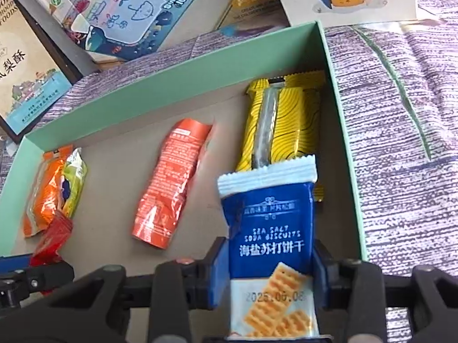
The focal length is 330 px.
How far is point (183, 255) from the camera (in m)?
0.236
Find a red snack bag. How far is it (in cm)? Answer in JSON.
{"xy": [162, 202], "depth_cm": 25.3}
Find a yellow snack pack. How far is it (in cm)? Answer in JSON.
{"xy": [284, 116], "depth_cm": 24.5}
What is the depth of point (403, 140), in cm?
22.2
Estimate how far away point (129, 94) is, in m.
0.303
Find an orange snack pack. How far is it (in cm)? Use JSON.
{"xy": [43, 202], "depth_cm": 31.1}
